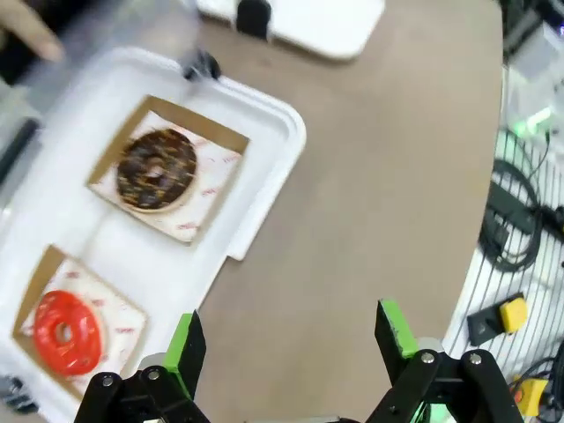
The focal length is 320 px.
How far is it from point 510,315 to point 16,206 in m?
0.78

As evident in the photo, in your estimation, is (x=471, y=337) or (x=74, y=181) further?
(x=471, y=337)

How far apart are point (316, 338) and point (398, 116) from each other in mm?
298

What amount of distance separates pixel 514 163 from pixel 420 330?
0.50 m

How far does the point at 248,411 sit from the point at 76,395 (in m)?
0.18

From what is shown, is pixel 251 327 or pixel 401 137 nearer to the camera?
pixel 251 327

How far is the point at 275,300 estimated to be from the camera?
32.0cm

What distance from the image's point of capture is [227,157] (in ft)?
1.15

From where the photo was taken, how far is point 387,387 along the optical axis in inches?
12.02

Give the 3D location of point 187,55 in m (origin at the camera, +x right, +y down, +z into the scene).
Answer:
(-0.106, -0.180, 0.318)

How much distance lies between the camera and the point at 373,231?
34.9 centimetres

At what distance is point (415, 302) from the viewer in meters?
0.33

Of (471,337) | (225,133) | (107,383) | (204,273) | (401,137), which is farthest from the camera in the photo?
(471,337)

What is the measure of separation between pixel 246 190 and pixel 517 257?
0.55 m

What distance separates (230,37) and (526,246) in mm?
667

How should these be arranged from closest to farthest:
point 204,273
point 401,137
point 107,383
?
1. point 107,383
2. point 204,273
3. point 401,137

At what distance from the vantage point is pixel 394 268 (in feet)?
1.11

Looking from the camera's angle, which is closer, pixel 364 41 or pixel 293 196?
pixel 293 196

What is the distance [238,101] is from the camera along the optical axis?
0.36 meters

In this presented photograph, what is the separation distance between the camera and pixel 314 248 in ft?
1.11

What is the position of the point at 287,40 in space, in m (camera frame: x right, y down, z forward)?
(0.008, -0.238, 0.388)

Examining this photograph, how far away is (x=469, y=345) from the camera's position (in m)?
0.47

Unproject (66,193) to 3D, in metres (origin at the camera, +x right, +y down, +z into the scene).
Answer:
(-0.258, -0.027, 0.322)
